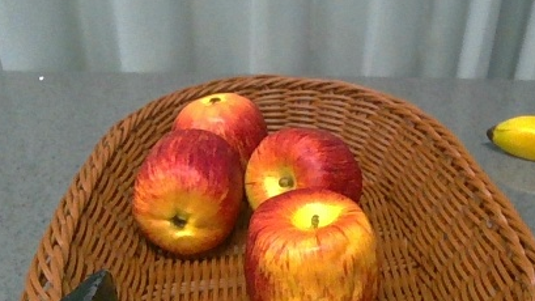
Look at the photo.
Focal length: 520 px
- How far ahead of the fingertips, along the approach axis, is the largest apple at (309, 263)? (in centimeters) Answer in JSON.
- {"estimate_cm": 10.7}
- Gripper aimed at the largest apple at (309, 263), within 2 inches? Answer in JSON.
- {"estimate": false}
